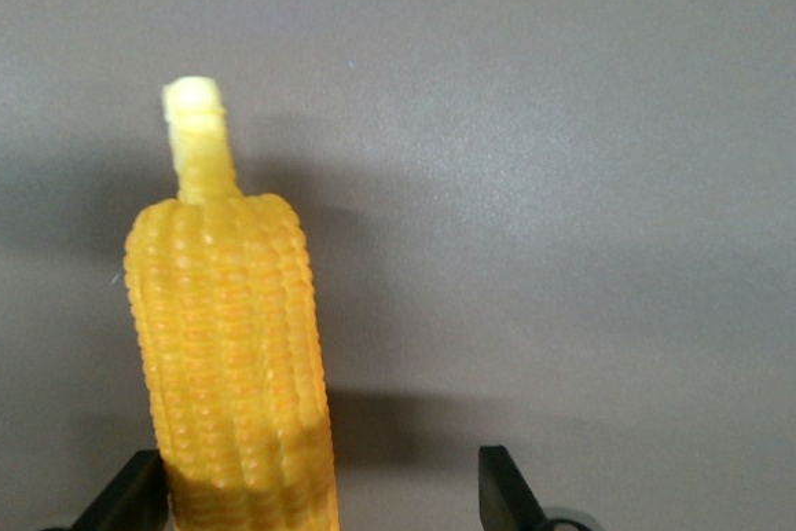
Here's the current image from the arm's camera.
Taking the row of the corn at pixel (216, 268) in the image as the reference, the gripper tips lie below it.
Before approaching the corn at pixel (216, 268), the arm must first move 2.3 cm to the left and 6.2 cm up.
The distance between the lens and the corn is 12.4 cm.
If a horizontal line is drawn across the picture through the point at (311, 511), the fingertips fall above it.
